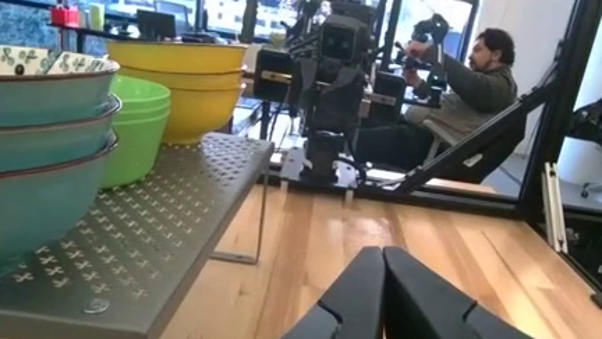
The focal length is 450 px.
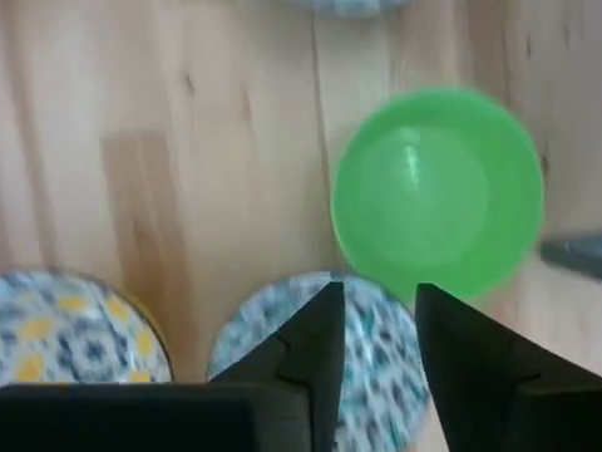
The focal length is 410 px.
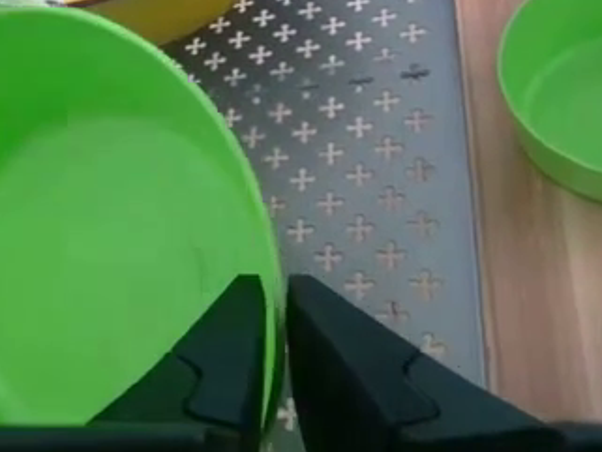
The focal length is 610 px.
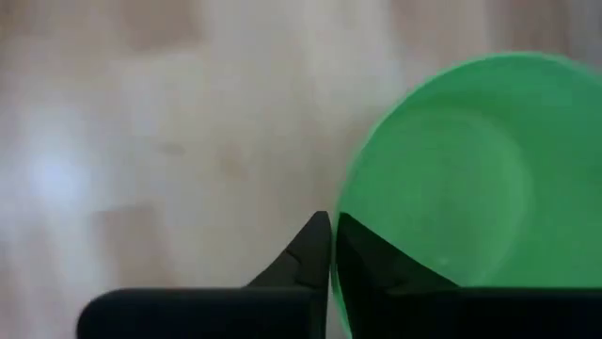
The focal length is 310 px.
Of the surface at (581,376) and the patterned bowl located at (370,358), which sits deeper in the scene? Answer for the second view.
patterned bowl located at (370,358)
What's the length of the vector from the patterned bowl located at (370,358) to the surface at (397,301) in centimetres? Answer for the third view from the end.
5.3
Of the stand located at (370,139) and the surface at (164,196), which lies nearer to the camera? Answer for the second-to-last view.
surface at (164,196)
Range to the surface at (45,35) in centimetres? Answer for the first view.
445.0
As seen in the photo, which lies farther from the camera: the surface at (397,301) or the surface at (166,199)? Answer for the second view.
surface at (166,199)
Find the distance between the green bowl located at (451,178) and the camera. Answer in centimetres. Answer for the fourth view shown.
14.2
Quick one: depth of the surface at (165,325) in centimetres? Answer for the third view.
12.6
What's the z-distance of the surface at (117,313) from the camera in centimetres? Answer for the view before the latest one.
12.8
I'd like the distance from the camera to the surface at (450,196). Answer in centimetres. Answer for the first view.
77.8
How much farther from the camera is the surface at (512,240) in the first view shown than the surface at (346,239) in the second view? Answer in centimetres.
42.5
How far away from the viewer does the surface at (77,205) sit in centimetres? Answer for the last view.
17.1
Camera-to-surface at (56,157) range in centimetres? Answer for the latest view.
16.9
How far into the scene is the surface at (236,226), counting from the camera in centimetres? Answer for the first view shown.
58.6
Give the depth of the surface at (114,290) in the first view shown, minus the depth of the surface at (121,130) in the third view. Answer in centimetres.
6.5
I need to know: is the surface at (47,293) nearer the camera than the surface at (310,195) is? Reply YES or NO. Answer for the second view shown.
YES.
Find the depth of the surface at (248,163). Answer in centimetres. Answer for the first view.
38.9
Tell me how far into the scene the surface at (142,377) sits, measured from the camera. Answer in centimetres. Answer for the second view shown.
23.5
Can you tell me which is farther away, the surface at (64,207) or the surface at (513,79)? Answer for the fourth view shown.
surface at (64,207)
